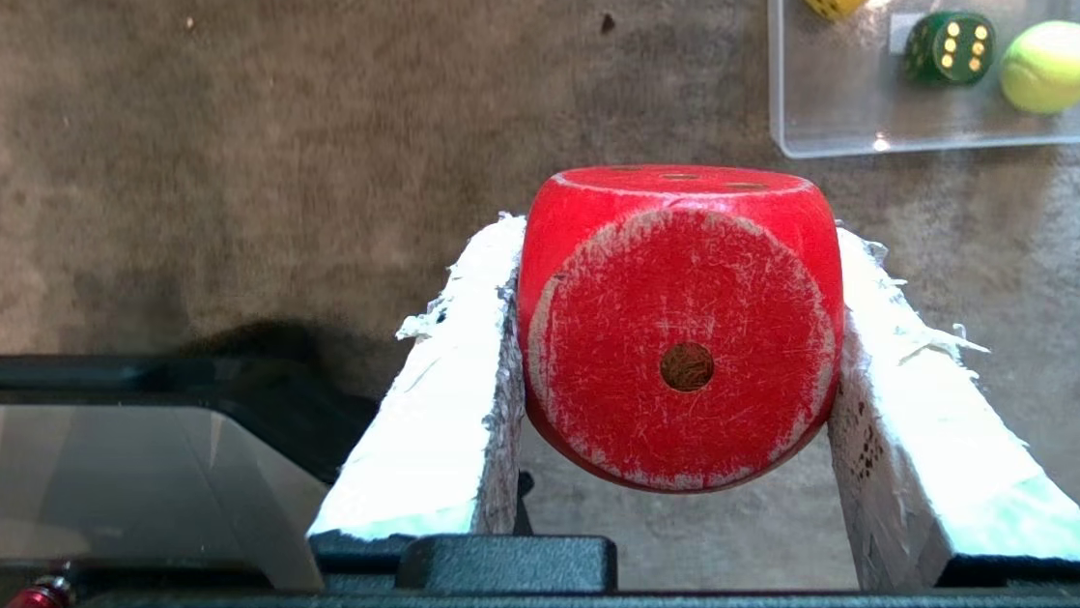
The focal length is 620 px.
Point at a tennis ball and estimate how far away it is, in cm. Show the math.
Pixel: (1052, 59)
Endpoints: (1052, 20), (1052, 112)
Apparent span = 112 - 20 = 92 px
Actual span ≈ 6.9 cm
Distance = focal length · actual span / apparent span = 620 · 6.9 / 92 = 46.5 cm
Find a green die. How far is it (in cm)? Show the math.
Pixel: (949, 47)
Endpoints: (947, 83), (951, 12)
Apparent span = √((951 - 947)² + (83 - 12)²) = 71 px
Actual span ≈ 5.2 cm
Distance = focal length · actual span / apparent span = 620 · 5.2 / 71 = 45.4 cm
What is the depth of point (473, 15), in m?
0.52
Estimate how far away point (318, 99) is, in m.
0.54
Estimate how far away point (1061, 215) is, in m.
0.54
